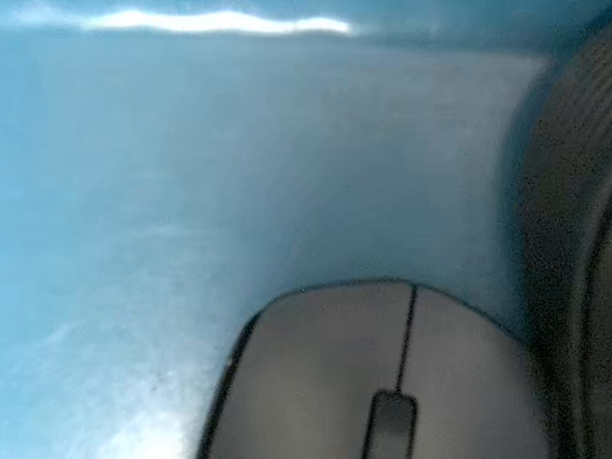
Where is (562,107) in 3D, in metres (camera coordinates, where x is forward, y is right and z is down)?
(0.082, 0.037, -0.016)

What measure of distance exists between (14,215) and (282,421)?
6.2cm

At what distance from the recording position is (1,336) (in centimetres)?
11.1

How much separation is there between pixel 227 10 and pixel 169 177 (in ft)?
0.089

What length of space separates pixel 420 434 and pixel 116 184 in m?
0.066

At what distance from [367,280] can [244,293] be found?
2.2 centimetres

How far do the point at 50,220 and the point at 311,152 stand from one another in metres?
0.048

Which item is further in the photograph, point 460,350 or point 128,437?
point 128,437

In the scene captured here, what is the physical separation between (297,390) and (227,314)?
0.087 ft

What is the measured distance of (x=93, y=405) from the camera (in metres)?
0.108

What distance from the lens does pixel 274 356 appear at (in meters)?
0.083

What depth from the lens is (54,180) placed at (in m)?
0.107

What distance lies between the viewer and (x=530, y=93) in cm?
9.3

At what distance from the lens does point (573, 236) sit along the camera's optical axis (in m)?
0.075

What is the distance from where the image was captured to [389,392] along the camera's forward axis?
0.081 m

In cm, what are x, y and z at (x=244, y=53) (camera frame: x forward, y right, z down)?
(10.0, -1.0, -2.6)

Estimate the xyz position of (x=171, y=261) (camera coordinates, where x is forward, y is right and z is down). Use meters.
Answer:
(0.105, -0.024, 0.006)

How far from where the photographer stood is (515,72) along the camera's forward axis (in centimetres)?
9.3

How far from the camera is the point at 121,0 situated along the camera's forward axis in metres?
0.101

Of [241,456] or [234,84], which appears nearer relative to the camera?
[241,456]
